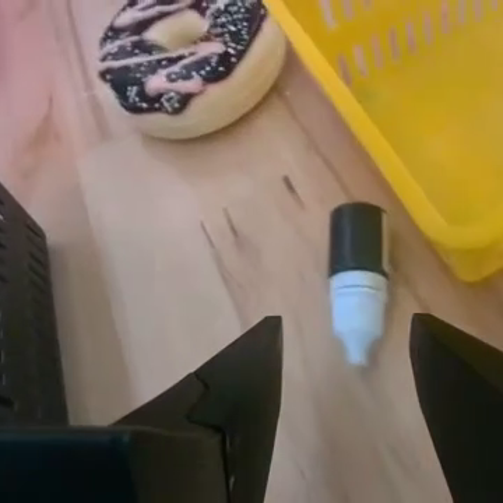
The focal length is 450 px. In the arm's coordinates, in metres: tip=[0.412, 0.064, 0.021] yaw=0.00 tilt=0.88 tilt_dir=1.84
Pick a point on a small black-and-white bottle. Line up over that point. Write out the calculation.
Small black-and-white bottle: pixel (356, 273)
Spot straight below the gripper: (377, 366)
Error right in the picture ≈ -0.001 m
Error up in the picture ≈ 0.024 m
Picture right, in the arm's axes = (cos(yaw), sin(yaw)) = (cos(0.00), sin(0.00)) = (1.000, 0.000)
Picture up, in the arm's axes = (-sin(yaw), cos(yaw)) = (0.000, 1.000)
Move = error right × picture right + error up × picture up = -0.001 × (1.000, 0.000) + 0.024 × (0.000, 1.000) = (-0.001, 0.024) m
Target = tip + move = (0.412, 0.064) + (-0.001, 0.024) = (0.411, 0.088) m
Distance to move = √((-0.001)² + 0.024²) = 0.024 m
Lined up before moving (within 0.02 m)? 0.024 ≥ 0.02, so no
